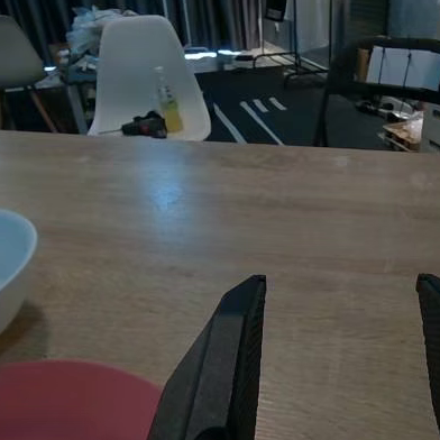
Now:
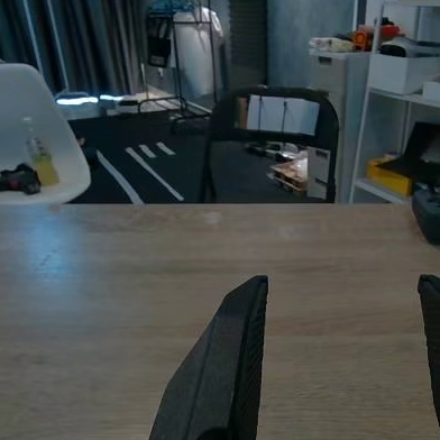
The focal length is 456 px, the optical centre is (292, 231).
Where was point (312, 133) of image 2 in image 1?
[436, 88]
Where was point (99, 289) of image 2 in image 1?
[236, 218]
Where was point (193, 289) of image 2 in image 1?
[325, 226]
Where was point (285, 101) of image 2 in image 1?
[410, 53]
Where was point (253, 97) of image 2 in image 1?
[375, 48]
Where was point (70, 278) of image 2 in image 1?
[209, 206]
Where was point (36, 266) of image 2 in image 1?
[179, 193]
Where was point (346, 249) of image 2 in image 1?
out of view
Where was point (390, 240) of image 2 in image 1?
out of view
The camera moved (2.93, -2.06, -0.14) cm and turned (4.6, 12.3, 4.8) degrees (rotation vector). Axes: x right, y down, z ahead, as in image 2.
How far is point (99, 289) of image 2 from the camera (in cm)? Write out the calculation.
Match in image 1: (236, 218)
Lens distortion: small
With the camera's turn undone = (236, 218) rotated by (-4.6, -12.3, -4.8) degrees = (133, 264)
Disparity in x = 133 - 99 = 34 px
Pixels from centre = 133 - 292 = -159 px
Depth = (focal length * move right - pixels from centre * move ahead) / disparity = (456 * 2.93 - (-159) * (-0.14)) / 34 = (1336.08 - 22.26) / 34 = 1313.82 / 34 = 38.6 cm
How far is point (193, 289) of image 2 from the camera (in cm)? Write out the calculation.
Match in image 1: (325, 226)
Lens distortion: small
With the camera's turn undone = (325, 226) rotated by (-4.6, -12.3, -4.8) degrees = (228, 264)
Disparity in x = 228 - 193 = 35 px
Pixels from centre = 228 - 292 = -64 px
Depth = (focal length * move right - pixels from centre * move ahead) / disparity = (456 * 2.93 - (-64) * (-0.14)) / 35 = (1336.08 - 8.96) / 35 = 1327.12 / 35 = 37.9 cm
